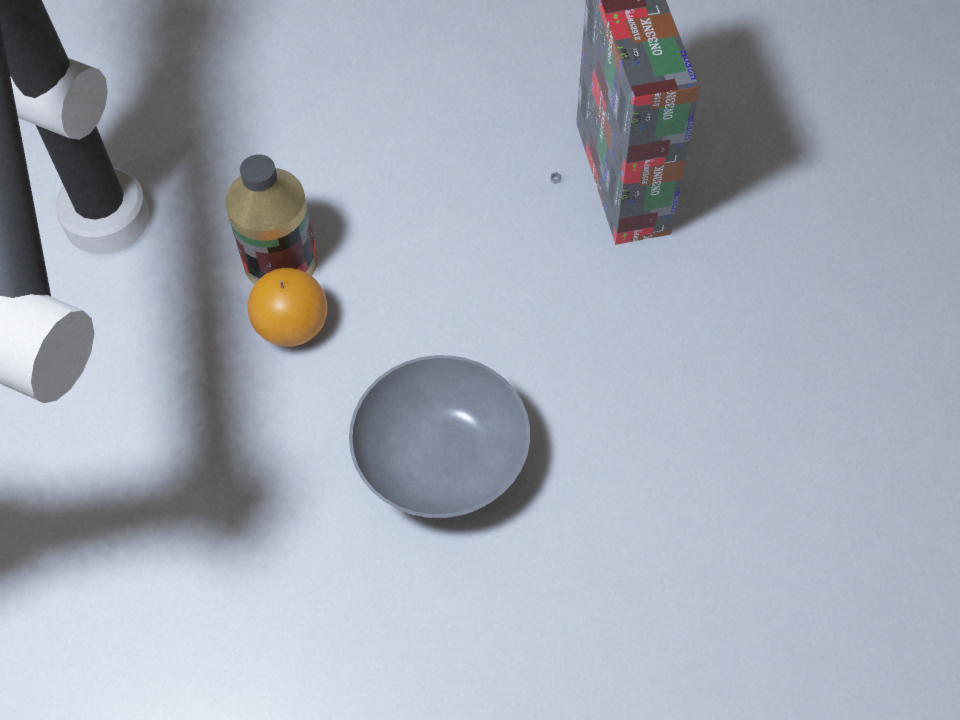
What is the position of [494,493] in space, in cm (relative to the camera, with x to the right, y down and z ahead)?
(1.2, 11.0, 110.7)

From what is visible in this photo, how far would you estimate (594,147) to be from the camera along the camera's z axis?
127.3 cm

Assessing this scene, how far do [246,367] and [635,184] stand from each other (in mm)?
384

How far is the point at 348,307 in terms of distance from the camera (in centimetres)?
123.4

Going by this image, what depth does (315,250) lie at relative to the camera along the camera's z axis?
1.244m

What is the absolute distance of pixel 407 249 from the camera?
1265mm

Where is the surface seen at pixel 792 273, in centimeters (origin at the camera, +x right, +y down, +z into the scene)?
(29.1, -8.1, 124.6)

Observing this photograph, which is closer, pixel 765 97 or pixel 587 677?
pixel 587 677

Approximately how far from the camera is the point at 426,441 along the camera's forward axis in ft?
3.807

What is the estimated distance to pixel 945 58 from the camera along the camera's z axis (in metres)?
1.374

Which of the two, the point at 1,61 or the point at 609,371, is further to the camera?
the point at 609,371

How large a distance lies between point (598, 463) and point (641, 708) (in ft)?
0.698

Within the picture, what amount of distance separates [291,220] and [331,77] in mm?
269

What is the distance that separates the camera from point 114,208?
1.244 meters

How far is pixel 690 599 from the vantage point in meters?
1.091

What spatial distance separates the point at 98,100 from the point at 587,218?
0.458 m

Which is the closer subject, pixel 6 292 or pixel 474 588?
pixel 6 292
